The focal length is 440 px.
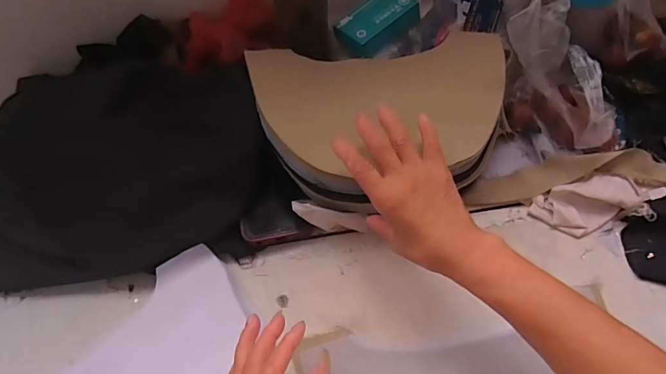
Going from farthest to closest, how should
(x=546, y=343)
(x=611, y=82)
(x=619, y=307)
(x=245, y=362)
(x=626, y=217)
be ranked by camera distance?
(x=611, y=82), (x=626, y=217), (x=619, y=307), (x=245, y=362), (x=546, y=343)

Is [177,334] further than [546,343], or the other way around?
[177,334]

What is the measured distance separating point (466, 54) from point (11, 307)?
0.55 m

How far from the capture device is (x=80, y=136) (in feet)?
1.72

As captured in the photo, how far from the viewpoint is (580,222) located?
457mm

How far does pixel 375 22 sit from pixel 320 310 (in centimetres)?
35.1

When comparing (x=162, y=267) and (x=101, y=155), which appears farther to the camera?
(x=101, y=155)

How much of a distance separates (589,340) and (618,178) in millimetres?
254

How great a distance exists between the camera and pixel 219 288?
0.46 metres

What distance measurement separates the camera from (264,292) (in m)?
0.47

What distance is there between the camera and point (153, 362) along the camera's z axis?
1.386ft

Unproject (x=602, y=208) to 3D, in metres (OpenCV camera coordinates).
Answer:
(0.299, 0.024, 0.464)

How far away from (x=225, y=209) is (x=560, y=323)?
35.2 cm

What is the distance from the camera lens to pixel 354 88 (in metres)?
0.47

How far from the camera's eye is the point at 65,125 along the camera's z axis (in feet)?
1.71

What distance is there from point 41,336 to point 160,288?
0.393 ft

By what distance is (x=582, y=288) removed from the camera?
429 mm

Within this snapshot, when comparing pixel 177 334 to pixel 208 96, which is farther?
pixel 208 96

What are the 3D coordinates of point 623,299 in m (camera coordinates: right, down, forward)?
(0.289, 0.112, 0.417)

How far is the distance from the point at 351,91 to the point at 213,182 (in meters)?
0.19

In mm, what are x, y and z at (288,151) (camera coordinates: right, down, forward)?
(-43, -35, 445)

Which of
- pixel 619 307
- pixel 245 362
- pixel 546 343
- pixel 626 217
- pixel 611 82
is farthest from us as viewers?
pixel 611 82

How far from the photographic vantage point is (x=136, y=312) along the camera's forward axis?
0.46 m
